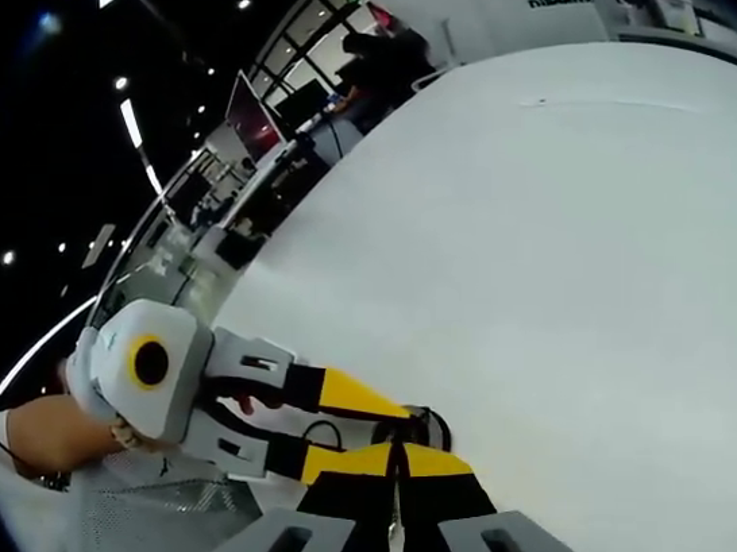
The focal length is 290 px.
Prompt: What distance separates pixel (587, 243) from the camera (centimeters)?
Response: Its depth is about 14.6 centimeters.

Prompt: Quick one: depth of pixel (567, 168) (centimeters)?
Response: Roughly 19.7 centimeters.

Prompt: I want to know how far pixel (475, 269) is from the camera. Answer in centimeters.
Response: Around 19.5 centimeters.

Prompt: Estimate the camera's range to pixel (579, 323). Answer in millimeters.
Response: About 122 millimeters from the camera.

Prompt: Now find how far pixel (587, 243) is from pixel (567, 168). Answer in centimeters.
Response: I'd say 9.8 centimeters.

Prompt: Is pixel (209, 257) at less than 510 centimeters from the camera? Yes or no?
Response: Yes

